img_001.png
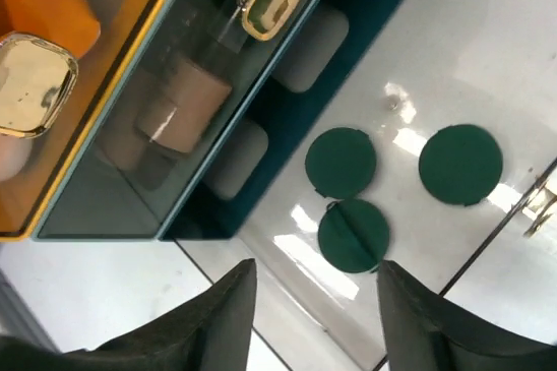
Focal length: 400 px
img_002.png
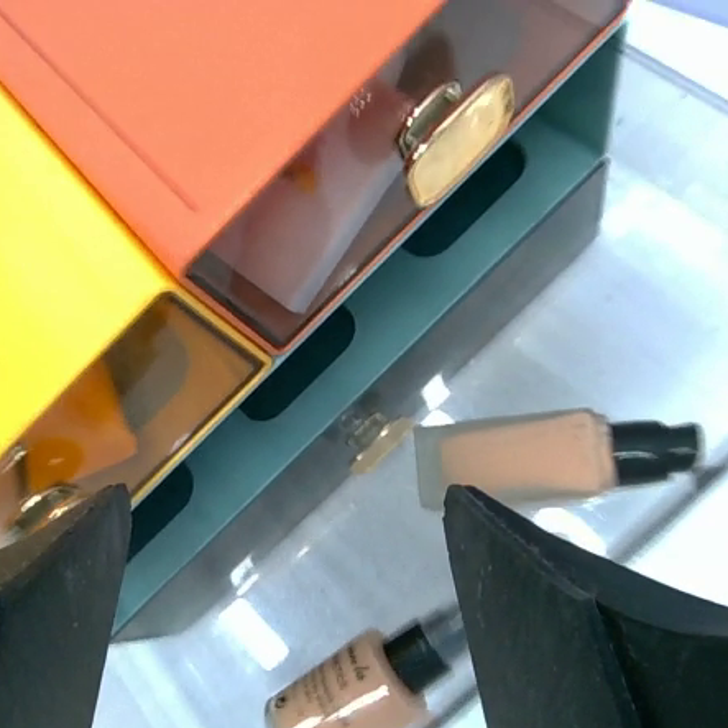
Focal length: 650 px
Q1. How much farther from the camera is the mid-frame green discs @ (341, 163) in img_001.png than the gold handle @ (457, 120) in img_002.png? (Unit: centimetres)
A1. 12.1

